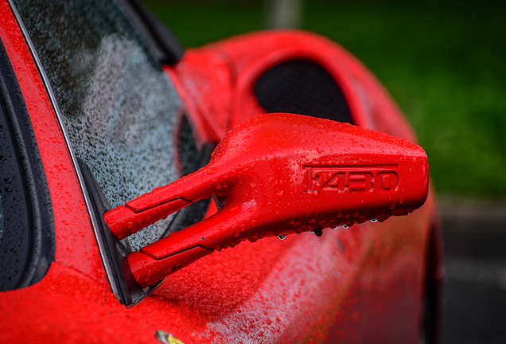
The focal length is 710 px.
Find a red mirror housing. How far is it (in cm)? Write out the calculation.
Pixel: (278, 188)
Opposite edges: (114, 231), (424, 152)
Apparent size = sqrt((424 - 114)^2 + (231 - 152)^2) = 320 px
True size ≈ 29.6 cm
Depth = focal length * true size / apparent size = 710 * 29.6 / 320 = 65.7 cm
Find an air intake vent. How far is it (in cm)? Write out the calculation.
Pixel: (301, 91)
Opposite edges: (258, 80), (347, 104)
Apparent size = sqrt((347 - 258)^2 + (104 - 80)^2) = 92 px
True size ≈ 15.2 cm
Depth = focal length * true size / apparent size = 710 * 15.2 / 92 = 117.3 cm
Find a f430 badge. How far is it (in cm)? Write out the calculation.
Pixel: (352, 178)
Opposite edges: (307, 179), (398, 177)
Apparent size = sqrt((398 - 307)^2 + (179 - 177)^2) = 91 px
True size ≈ 8.5 cm
Depth = focal length * true size / apparent size = 710 * 8.5 / 91 = 66.3 cm
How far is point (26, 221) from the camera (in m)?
0.65
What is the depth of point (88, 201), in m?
0.67
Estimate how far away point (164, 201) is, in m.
0.64
